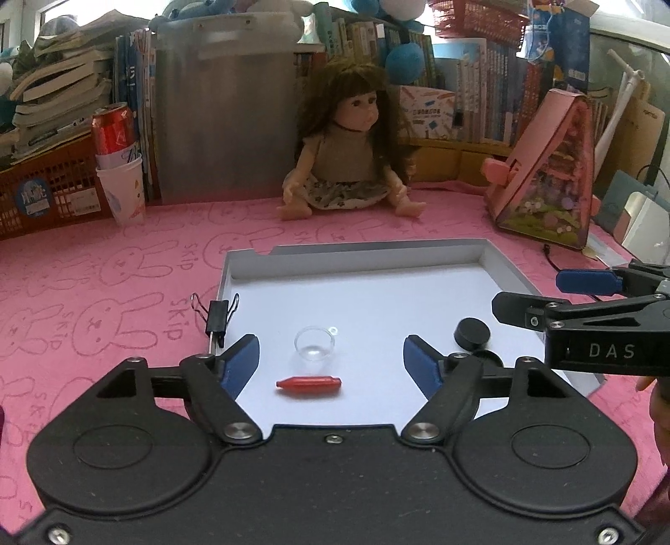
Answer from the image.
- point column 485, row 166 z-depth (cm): 45.2
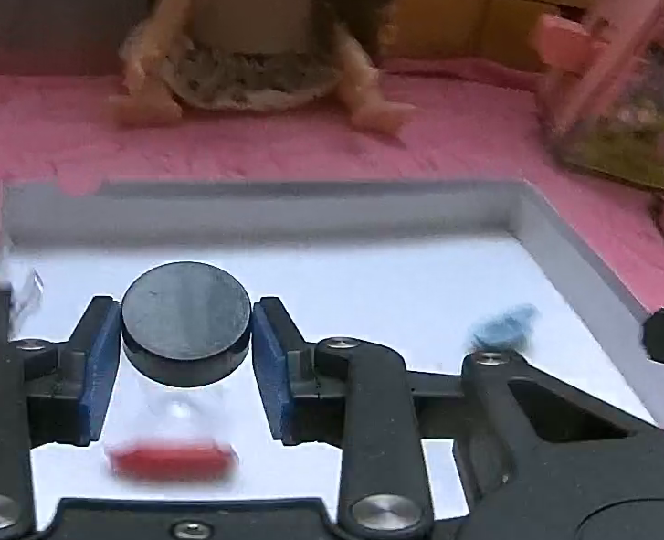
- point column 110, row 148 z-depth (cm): 40.3
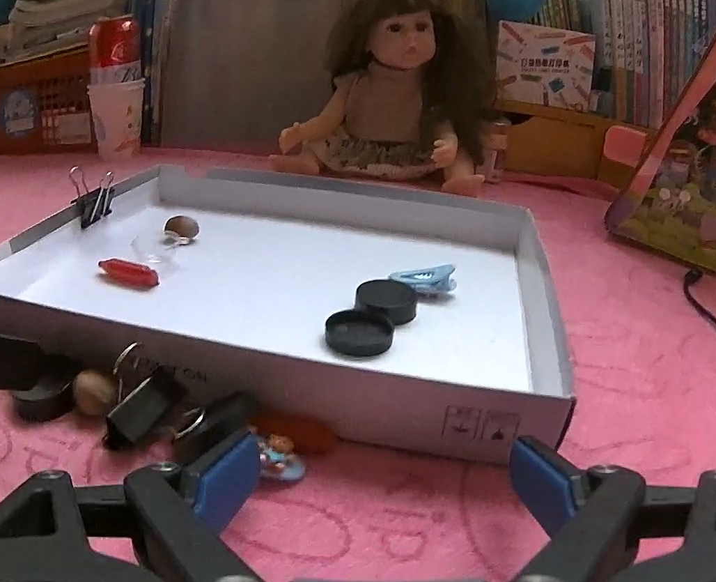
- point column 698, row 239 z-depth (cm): 37.4
